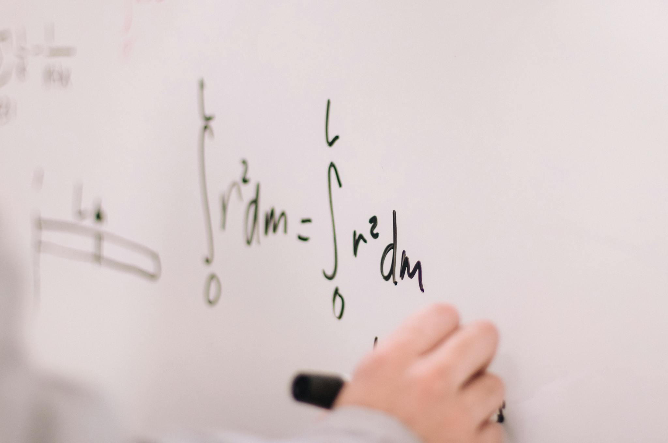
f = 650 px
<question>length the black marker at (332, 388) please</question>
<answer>0.12 m</answer>
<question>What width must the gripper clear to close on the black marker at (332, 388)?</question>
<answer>0.02 m</answer>
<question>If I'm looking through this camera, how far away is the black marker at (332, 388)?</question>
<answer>0.38 m</answer>
